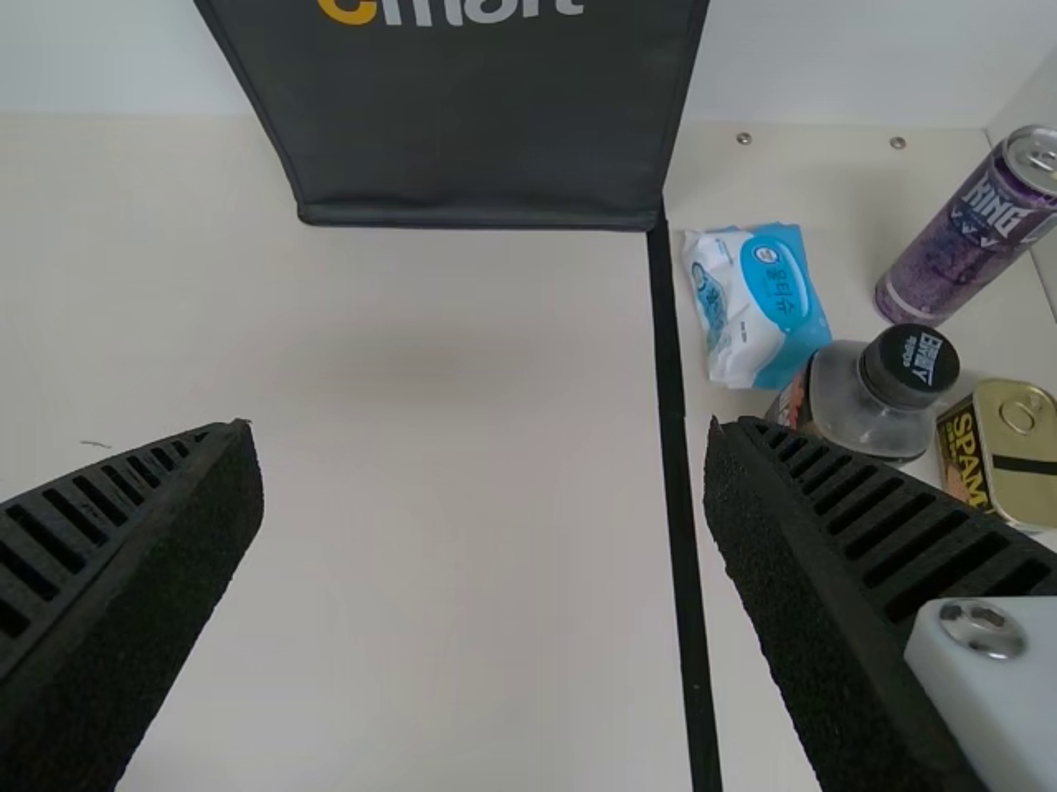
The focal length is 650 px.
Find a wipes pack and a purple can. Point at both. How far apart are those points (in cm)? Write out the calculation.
Wipes pack: pixel (760, 304), depth ≈ 45.2 cm
Purple can: pixel (975, 231), depth ≈ 40.8 cm
Difference across the image ≈ 12.9 cm
Depth difference = 45.2 - 40.8 = 4.4 cm
Total distance = sqrt(difference across the image^2 + depth difference^2) = sqrt(12.9^2 + 4.4^2) = 13.6 cm
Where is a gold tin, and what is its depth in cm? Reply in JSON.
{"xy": [1000, 454], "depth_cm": 41.5}
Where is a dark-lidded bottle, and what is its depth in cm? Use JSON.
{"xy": [867, 398], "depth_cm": 33.4}
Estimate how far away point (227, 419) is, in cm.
46.2
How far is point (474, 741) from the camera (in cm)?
37.9
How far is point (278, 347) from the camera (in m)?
0.487
